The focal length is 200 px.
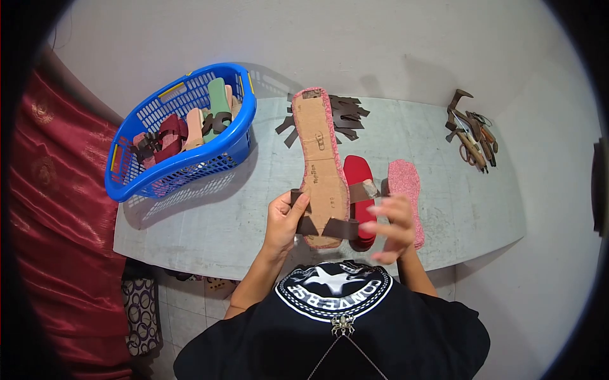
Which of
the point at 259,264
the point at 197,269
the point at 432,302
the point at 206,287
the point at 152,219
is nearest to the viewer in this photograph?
the point at 432,302

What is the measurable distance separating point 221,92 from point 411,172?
604mm

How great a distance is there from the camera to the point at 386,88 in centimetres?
66.8

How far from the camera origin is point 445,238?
20.25 inches

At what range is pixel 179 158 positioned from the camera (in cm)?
39.5

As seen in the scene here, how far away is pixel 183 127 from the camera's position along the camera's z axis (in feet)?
1.887

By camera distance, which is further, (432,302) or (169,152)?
(169,152)

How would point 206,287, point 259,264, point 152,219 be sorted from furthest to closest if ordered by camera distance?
1. point 206,287
2. point 152,219
3. point 259,264

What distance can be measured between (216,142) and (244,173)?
0.693ft

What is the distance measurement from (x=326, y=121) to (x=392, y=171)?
33.8 centimetres

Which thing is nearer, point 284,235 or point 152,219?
point 284,235

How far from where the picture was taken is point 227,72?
20.45 inches

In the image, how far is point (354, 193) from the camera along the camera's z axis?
281mm

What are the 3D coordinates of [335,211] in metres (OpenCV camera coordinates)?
(0.037, 0.034, 0.274)

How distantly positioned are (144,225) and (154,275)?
1.053m

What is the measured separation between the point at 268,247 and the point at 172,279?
4.761 feet

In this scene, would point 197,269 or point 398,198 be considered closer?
point 398,198

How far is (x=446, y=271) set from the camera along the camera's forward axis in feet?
3.540

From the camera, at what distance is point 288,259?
518 millimetres

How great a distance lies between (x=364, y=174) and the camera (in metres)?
0.534

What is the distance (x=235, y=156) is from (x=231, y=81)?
263 mm

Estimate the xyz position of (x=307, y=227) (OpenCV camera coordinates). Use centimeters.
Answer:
(-0.3, 6.2, 30.0)

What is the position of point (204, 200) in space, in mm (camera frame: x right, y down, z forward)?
(-353, 41, 588)
